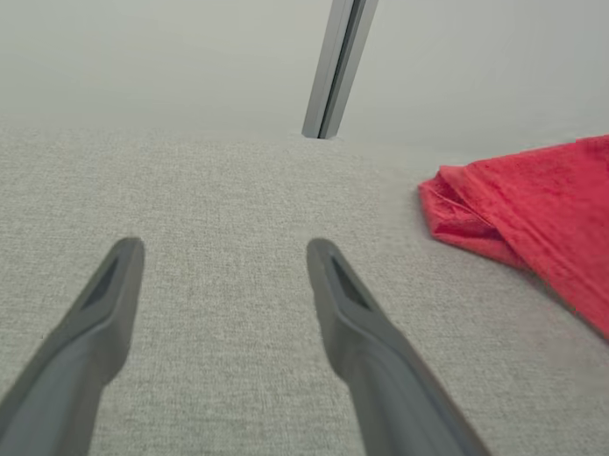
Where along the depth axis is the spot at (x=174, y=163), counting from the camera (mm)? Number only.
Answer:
331
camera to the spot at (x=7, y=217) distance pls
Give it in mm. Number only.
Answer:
232
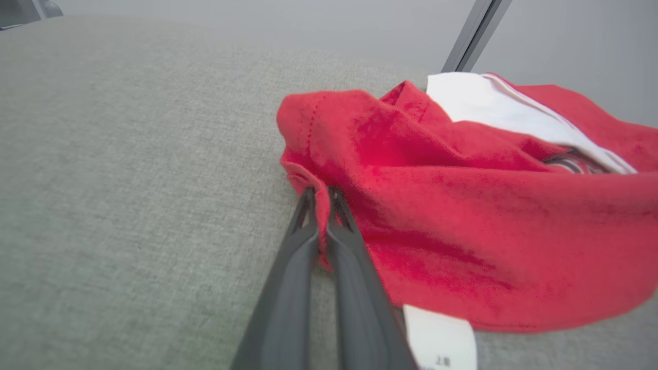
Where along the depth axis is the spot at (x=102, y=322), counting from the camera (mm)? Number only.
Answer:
82
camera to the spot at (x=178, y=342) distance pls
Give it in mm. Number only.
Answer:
82
